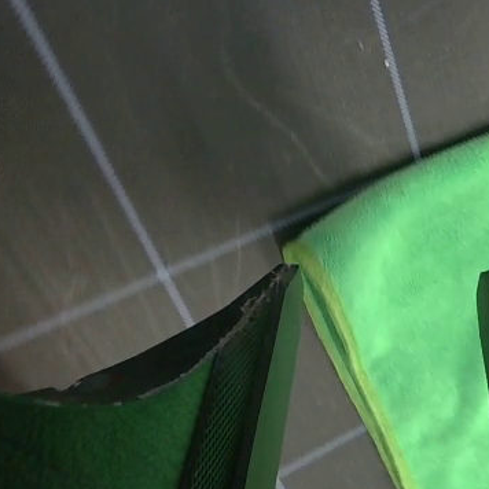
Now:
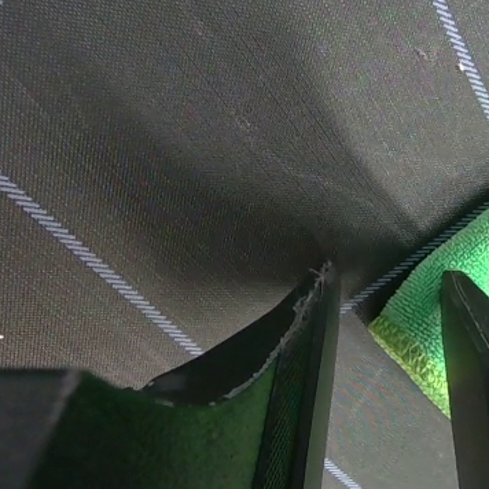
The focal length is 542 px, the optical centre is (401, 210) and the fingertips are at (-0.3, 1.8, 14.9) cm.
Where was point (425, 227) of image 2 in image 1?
[342, 178]
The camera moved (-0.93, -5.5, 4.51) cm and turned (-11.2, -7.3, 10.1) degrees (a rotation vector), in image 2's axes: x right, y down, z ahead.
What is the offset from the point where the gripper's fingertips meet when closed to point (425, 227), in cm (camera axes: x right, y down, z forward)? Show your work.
Same point in image 1: (342, 178)
Lens distortion: small
With the camera's turn undone = (342, 178) rotated by (11.2, 7.3, -10.1) degrees = (396, 75)
Disparity in y = 75 - 227 = -152 px
Pixels from centre = 75 - 210 = -135 px
Depth = (focal length · move down - pixels from centre · move ahead) / disparity = (542 · (-5.5) - (-135) · 4.51) / (-152) = (-2981 - (-608.85)) / (-152) = -2372.15 / (-152) = 15.6 cm
Right of the camera = (x - centre x) · depth / focal length = (425 - 401) · 15.6 / 542 = 0.7 cm
Down from the camera = (y - centre y) · depth / focal length = (227 - 210) · 15.6 / 542 = 0.5 cm
From the fingertips = (right, down, depth) - fingertips = (0.7, 0.5, 15.6) - (-0.3, 1.8, 14.9) = (1.0, -1.3, 0.7) cm
Between the fingers? maybe
